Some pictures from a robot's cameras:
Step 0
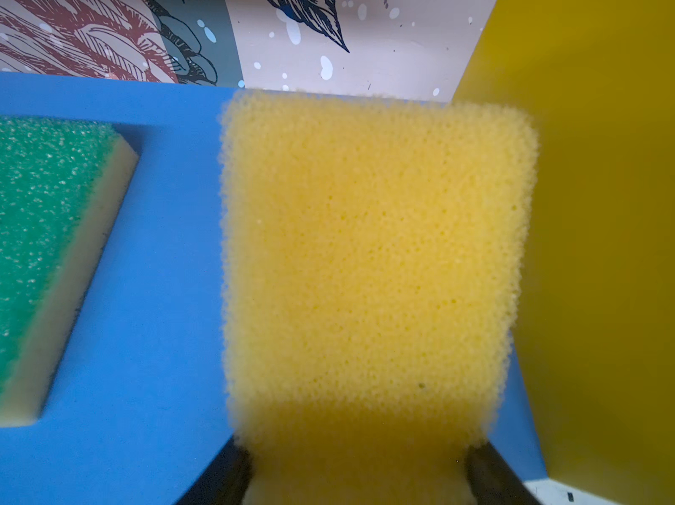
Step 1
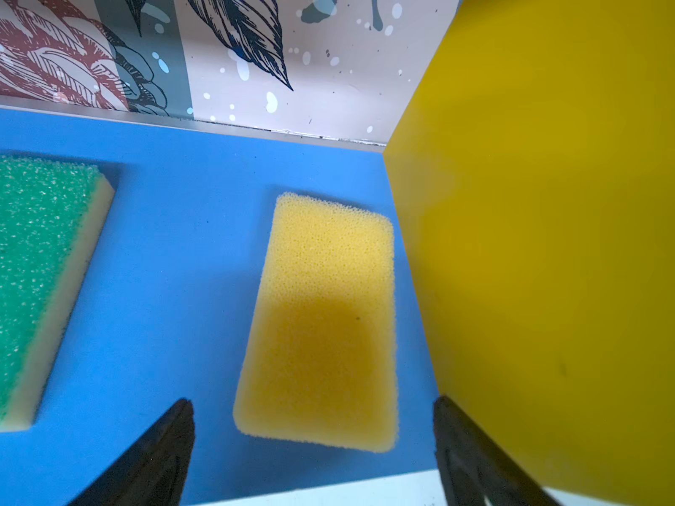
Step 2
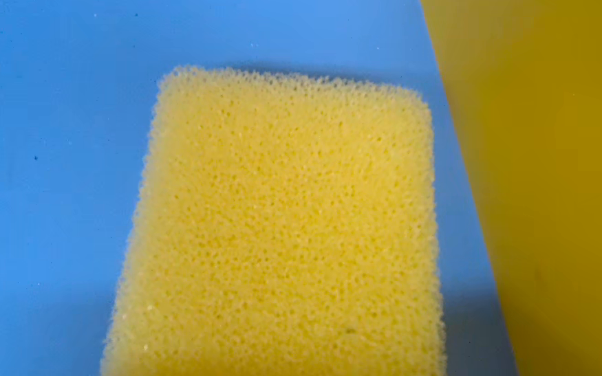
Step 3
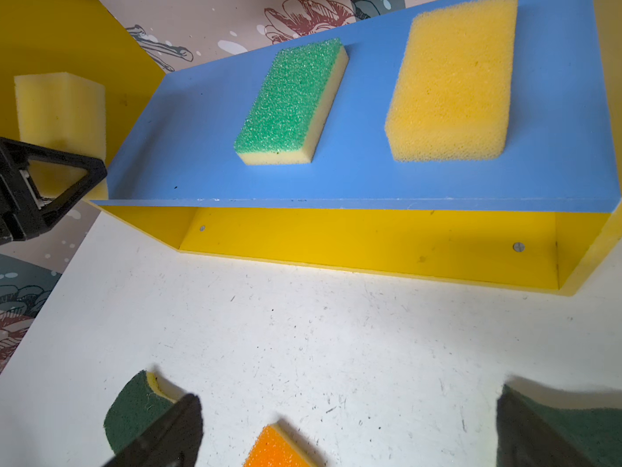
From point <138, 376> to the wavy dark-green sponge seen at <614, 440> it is 46.6 centimetres.
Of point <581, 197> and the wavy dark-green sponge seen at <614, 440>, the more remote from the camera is the wavy dark-green sponge seen at <614, 440>.
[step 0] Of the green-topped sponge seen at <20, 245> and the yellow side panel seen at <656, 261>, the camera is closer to the yellow side panel.
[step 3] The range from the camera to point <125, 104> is 41.4 centimetres.
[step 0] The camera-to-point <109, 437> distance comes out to 10.9 centimetres.
